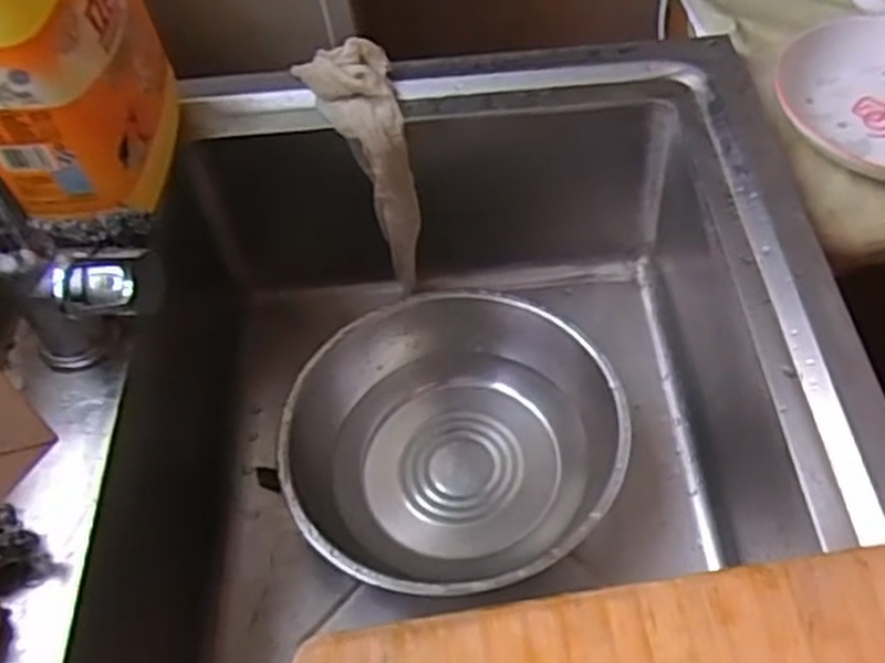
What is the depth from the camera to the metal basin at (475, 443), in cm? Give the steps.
Opposite edges: (277, 443), (631, 443)
Real size across the line of sight ≈ 29.1 cm
Size in pixels = 631 - 277 = 354 px
Focal length ≈ 860 px
Distance = focal length · real size / size in pixels = 860 · 29.1 / 354 = 70.7 cm
